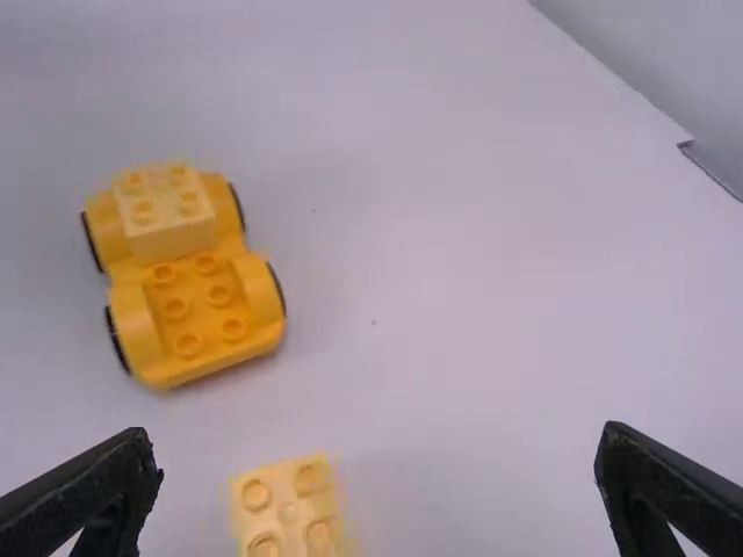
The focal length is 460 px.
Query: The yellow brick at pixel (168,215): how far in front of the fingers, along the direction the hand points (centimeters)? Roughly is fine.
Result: 9 cm
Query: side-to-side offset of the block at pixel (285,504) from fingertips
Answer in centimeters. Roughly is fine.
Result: 3 cm left
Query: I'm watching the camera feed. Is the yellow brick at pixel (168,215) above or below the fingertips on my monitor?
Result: above
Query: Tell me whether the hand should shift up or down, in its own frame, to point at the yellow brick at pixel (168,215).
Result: up
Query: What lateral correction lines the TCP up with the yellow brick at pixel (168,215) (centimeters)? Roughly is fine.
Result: 8 cm left
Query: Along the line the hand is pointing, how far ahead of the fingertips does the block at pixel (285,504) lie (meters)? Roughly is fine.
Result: 0.02 m
